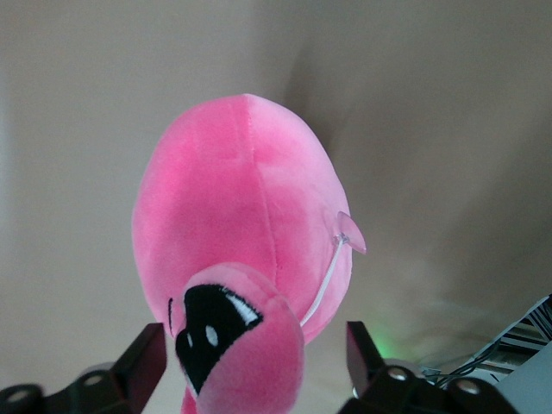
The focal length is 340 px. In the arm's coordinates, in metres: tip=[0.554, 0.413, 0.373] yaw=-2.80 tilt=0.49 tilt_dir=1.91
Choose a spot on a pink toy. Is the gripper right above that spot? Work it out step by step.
Pink toy: at (244, 232)
Where the gripper would land: (267, 100)
Error right in the image ≈ -0.005 m
Error up in the image ≈ 0.044 m, after correcting for the viewing angle (in raw pixels, the point is below the landing spot)
Image right, in the arm's axes = (cos(yaw), sin(yaw)) = (cos(-2.80), sin(-2.80)) = (-0.942, -0.335)
Image up, in the arm's axes = (-sin(yaw), cos(yaw)) = (0.335, -0.942)
Move = error right × image right + error up × image up = -0.005 × (-0.942, -0.335) + 0.044 × (0.335, -0.942) = (0.019, -0.040) m
Target = tip + move = (0.554, 0.413) + (0.019, -0.040) = (0.573, 0.373) m
Distance to move = √(0.019² + (-0.040)²) = 0.044 m
Lined up (within 0.02 m)? 0.044 ≥ 0.02, so no
